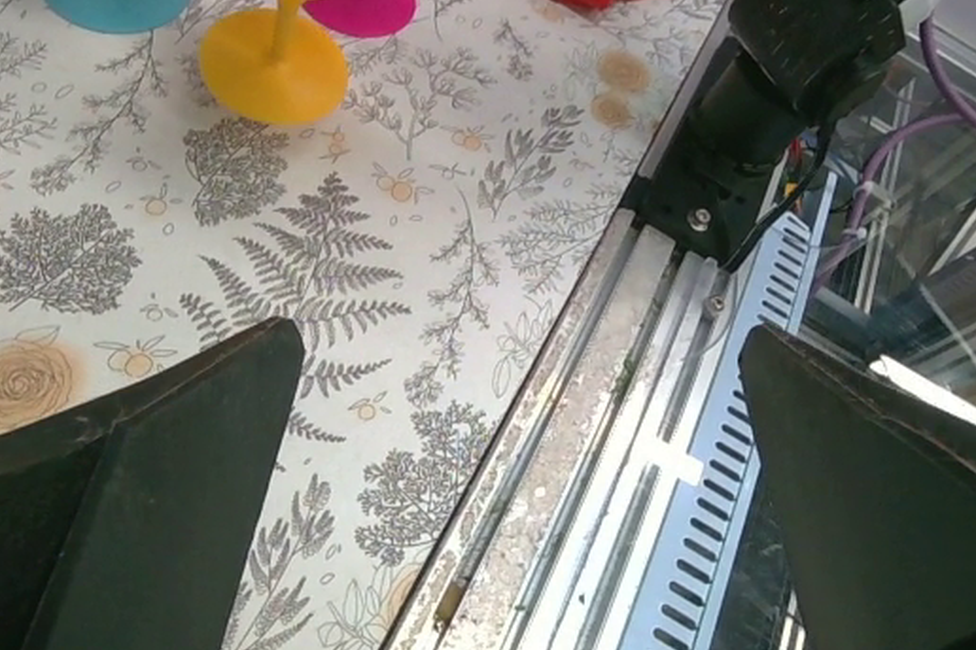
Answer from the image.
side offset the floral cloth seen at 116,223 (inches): left: 7.5
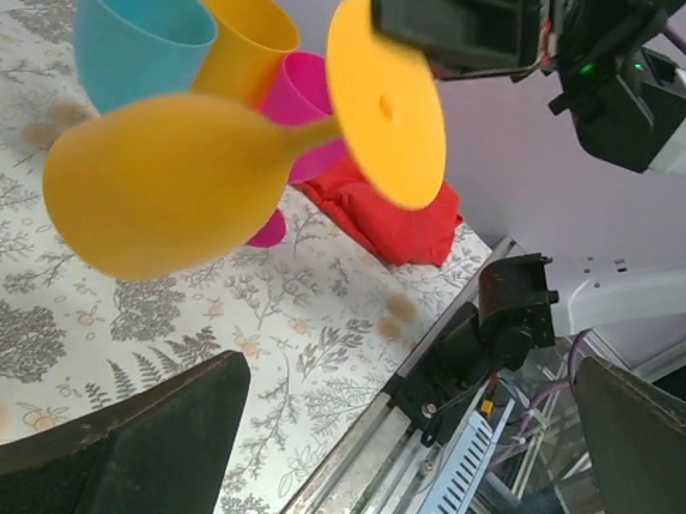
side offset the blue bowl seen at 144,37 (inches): left: 6.7
